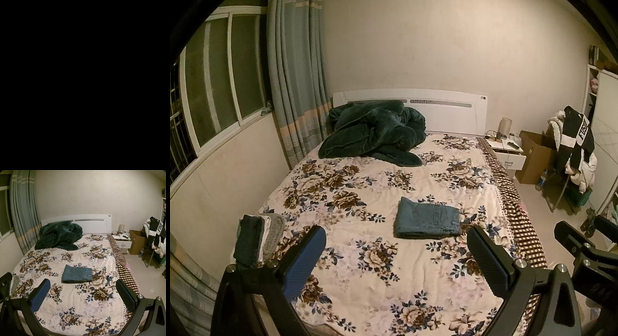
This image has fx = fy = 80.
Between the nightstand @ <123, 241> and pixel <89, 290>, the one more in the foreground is pixel <89, 290>.
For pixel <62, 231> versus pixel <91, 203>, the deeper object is pixel <91, 203>.
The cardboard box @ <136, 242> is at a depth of 1.68 meters.
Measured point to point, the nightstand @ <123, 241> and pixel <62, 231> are 1.36 meters apart.
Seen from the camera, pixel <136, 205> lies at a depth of 1.48 meters.
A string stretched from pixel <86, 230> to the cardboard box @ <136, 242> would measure 1.37 meters.
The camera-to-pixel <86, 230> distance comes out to 1.94 meters.
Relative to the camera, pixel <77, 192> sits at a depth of 1.46 meters.
